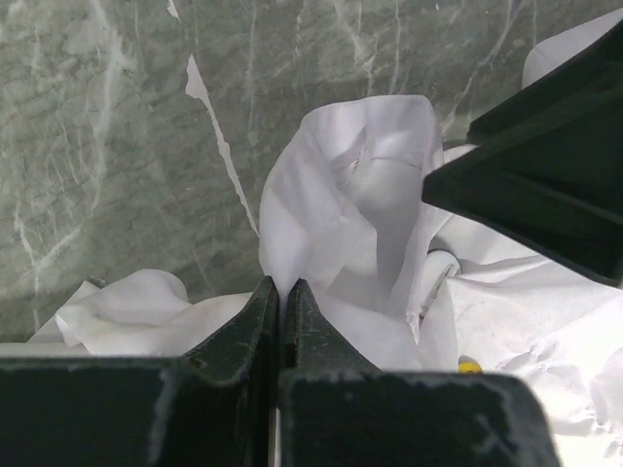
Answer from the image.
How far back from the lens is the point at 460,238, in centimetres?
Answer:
25.6
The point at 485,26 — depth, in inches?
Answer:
10.2
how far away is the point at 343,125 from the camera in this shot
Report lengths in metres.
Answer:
0.220
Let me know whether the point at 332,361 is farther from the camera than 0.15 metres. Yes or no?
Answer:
No.
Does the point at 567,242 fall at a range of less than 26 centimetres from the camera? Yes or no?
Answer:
Yes.
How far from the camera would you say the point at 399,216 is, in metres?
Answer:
0.239
